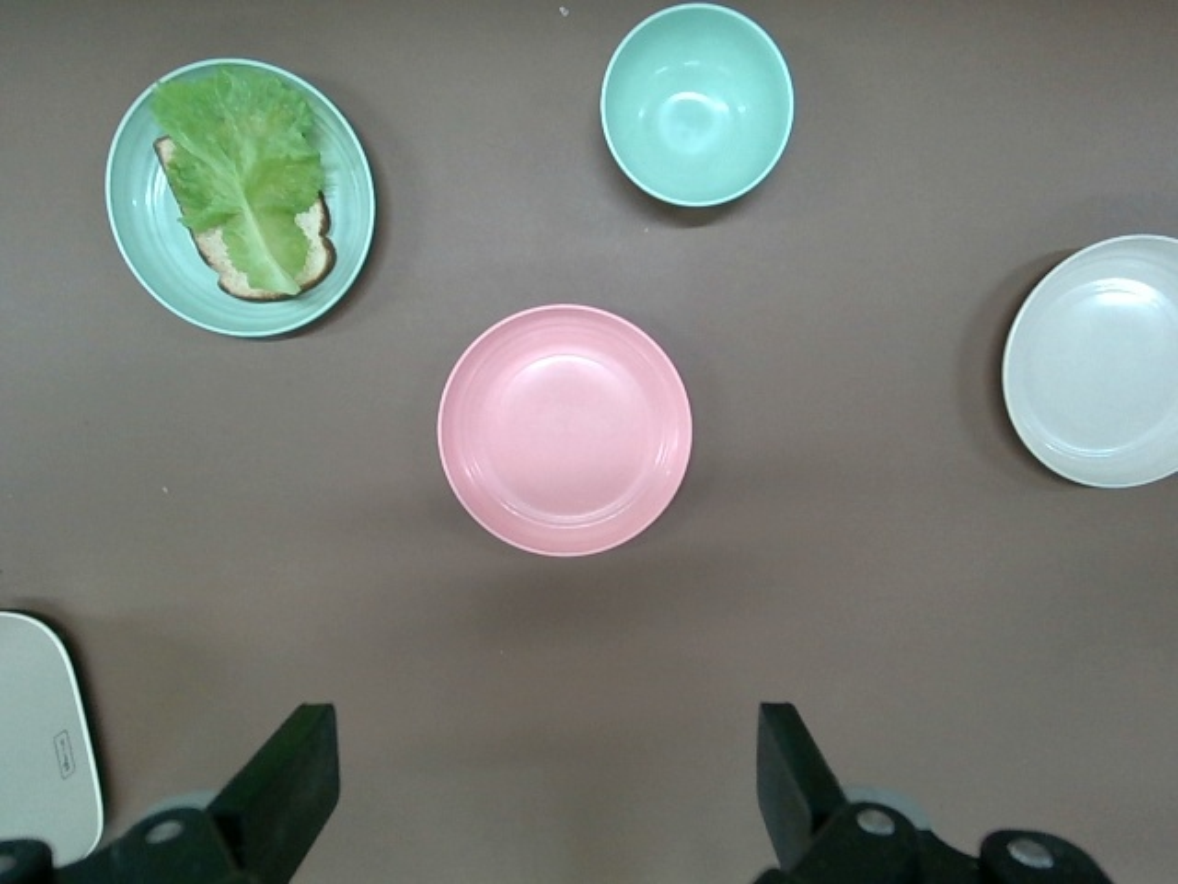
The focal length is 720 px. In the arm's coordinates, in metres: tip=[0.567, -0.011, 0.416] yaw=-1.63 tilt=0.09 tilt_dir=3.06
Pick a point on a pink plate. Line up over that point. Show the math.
Pink plate: at (565, 413)
Where the gripper would land: (583, 434)
Gap right in the image ≈ -0.013 m
Gap up in the image ≈ 0.017 m
Image right, in the arm's axes = (cos(yaw), sin(yaw)) = (cos(-1.63), sin(-1.63)) = (-0.059, -0.998)
Image up, in the arm's axes = (-sin(yaw), cos(yaw)) = (0.998, -0.059)
Move = gap right × image right + gap up × image up = -0.013 × (-0.059, -0.998) + 0.017 × (0.998, -0.059) = (0.018, 0.012) m
New position = tip + move = (0.567, -0.011) + (0.018, 0.012) = (0.585, 0.001) m
Length of the move = √(0.018² + 0.012²) = 0.022 m
Lined up before moving (within 0.02 m)? 0.022 ≥ 0.02, so no
